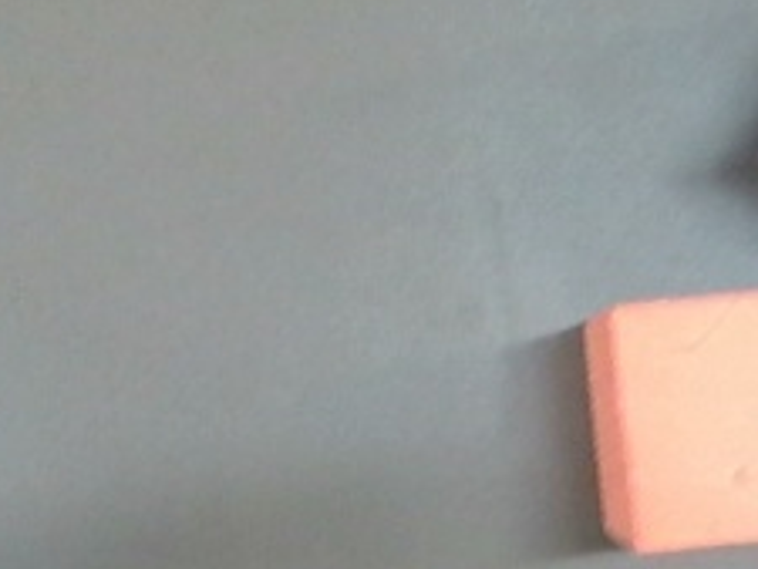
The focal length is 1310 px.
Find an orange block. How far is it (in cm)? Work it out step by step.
Pixel: (739, 405)
Endpoints: (729, 294), (752, 539)
Apparent size = sqrt((752 - 729)**2 + (539 - 294)**2) = 246 px
Physical size ~ 5.8 cm
Distance = focal length * physical size / apparent size = 1310 * 5.8 / 246 = 30.9 cm
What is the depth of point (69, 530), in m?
0.370
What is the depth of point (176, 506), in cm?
36.8
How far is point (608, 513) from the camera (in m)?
0.339
